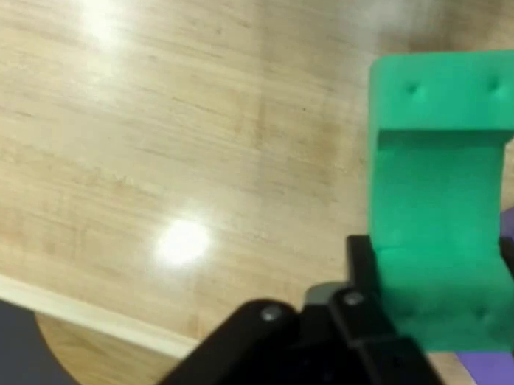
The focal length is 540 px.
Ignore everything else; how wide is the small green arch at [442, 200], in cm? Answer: 3.7 cm
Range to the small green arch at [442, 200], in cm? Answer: 15.2 cm
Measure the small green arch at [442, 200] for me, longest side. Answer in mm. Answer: 77 mm
